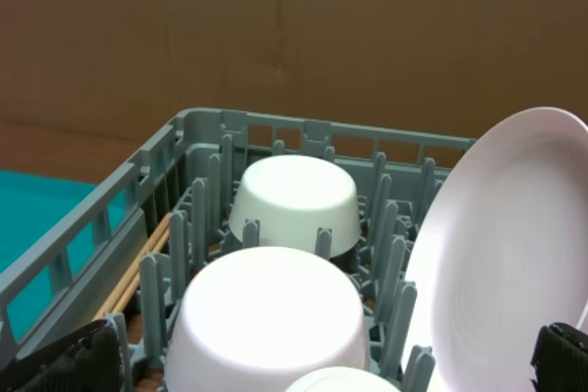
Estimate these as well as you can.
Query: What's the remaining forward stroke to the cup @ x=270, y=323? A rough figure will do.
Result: 10 cm along the approach axis.
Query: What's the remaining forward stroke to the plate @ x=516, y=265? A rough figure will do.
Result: 14 cm along the approach axis.
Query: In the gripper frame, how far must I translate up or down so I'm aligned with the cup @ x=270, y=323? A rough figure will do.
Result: It's 9 cm down in the gripper's frame.
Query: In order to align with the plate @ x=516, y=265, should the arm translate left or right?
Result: Looks like right.
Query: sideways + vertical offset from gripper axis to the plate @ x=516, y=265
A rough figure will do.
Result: Shift 11 cm right and 8 cm down.
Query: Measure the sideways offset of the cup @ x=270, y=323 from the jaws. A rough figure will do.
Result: 3 cm left, more or less.
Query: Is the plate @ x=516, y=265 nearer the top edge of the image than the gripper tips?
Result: Yes.
